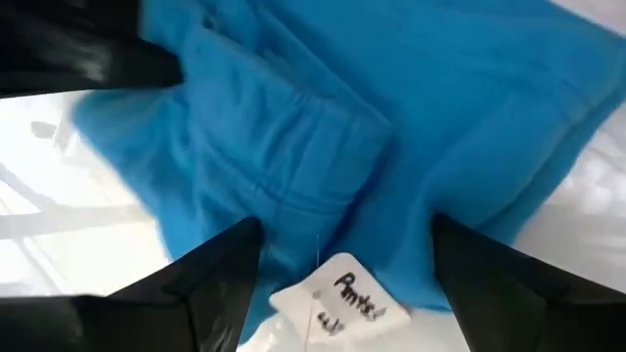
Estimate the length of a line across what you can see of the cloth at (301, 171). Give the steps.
True size ≈ 18.5 cm
Edge pixels: (116, 171), (568, 171)
Apparent size = 568 - 116 = 452 px
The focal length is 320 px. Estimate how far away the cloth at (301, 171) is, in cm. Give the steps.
Depth = focal length * true size / apparent size = 320 * 18.5 / 452 = 13.1 cm
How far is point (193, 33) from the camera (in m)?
0.14
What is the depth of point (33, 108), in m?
0.24
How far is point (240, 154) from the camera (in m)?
0.12
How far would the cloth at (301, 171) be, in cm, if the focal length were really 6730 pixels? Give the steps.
Depth = focal length * true size / apparent size = 6730 * 18.5 / 452 = 275.5 cm
